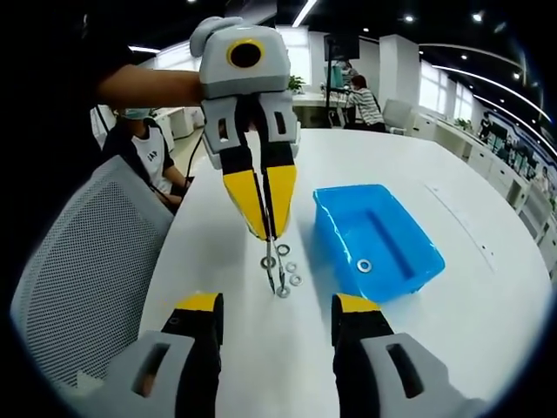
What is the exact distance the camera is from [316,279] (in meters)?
0.20

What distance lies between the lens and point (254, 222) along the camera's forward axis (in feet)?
0.38

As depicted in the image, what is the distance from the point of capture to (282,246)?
24.4 centimetres

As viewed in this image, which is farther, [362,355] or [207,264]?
[207,264]

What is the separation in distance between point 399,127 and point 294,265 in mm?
2193

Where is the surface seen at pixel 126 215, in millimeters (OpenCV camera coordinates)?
(-239, 4, 213)

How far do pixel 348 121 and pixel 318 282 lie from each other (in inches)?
95.60

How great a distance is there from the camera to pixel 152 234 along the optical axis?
10.08 inches

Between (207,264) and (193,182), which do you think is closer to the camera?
(207,264)

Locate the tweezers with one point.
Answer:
(270, 261)

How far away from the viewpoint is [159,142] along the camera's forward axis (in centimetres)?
68.0

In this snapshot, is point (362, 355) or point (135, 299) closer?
point (362, 355)

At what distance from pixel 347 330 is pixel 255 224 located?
0.08 m

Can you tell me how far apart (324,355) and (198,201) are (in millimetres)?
322

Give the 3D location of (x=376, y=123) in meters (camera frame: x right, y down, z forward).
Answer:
(1.133, -1.054, 1.770)

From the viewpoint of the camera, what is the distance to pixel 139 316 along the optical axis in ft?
0.57

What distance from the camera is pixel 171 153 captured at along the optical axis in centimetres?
276.5

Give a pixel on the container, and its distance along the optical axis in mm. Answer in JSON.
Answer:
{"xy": [397, 225], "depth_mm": 227}

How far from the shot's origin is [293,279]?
206 mm
